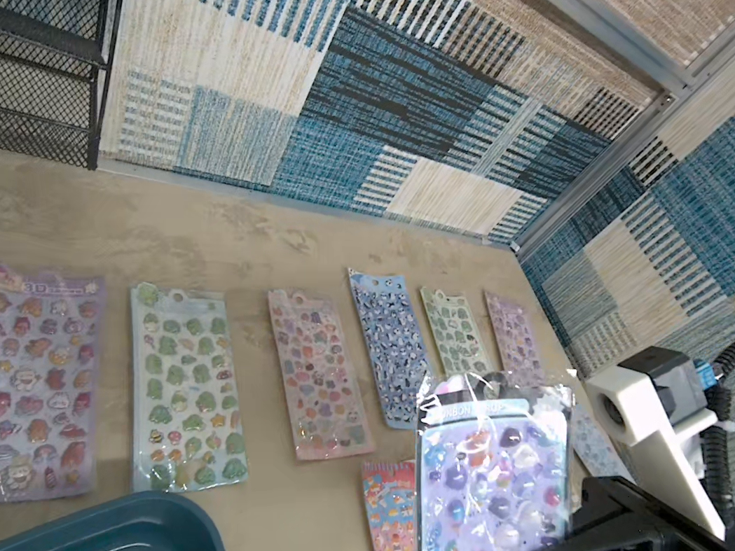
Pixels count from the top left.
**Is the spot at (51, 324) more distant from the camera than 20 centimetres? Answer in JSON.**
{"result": true}

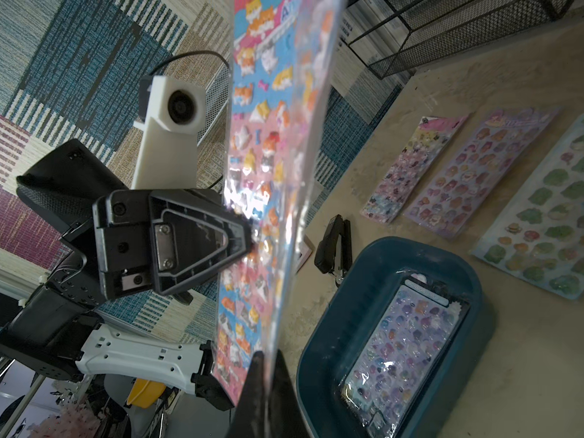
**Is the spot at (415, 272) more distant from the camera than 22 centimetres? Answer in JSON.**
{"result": true}

